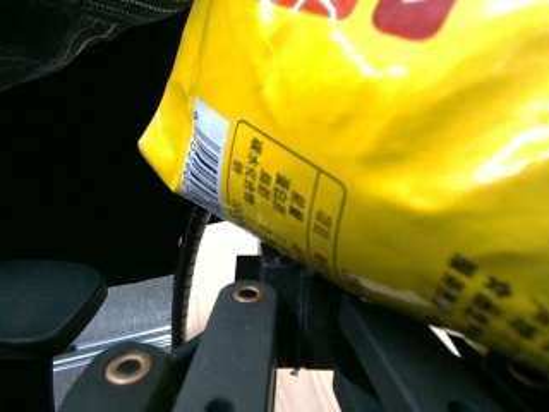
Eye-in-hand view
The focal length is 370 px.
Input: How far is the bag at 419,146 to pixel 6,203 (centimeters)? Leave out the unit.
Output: 93.1
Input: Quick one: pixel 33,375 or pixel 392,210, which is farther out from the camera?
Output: pixel 33,375
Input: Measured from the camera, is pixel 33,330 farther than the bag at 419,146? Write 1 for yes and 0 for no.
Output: 1
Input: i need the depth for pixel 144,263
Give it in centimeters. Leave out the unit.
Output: 113.4
